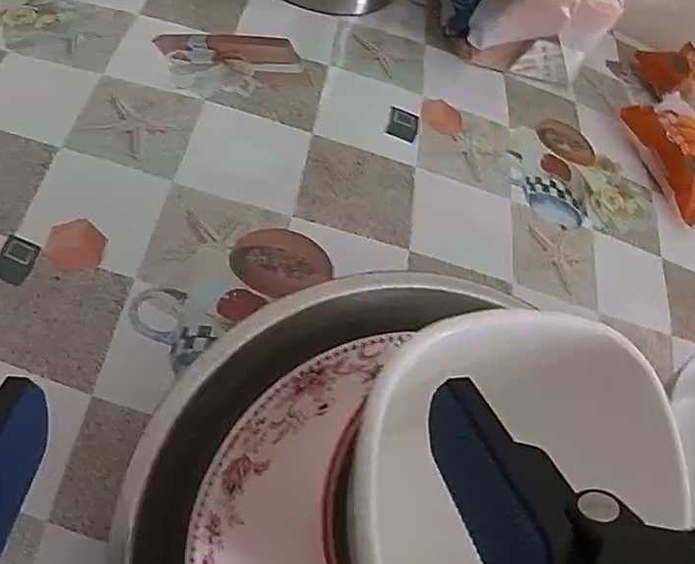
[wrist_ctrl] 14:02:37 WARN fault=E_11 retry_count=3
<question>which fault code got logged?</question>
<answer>E_11</answer>
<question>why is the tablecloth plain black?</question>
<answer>It isn't, it's checked in white and beige with printed pictures.</answer>
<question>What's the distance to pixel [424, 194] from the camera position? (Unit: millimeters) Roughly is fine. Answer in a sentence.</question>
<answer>By my estimate, pixel [424, 194] is 357 mm from the camera.</answer>
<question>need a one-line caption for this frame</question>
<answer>A gripper reaches over dishes stacked in a metal basin on a checked, seaside-themed tablecloth.</answer>
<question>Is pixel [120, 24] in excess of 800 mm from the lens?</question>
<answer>no</answer>
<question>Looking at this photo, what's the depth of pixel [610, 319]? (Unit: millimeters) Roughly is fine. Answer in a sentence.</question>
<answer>The camera is separated from pixel [610, 319] by 359 mm.</answer>
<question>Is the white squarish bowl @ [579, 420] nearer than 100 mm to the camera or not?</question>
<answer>no</answer>
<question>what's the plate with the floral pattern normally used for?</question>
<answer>It's normally used for serving or eating food.</answer>
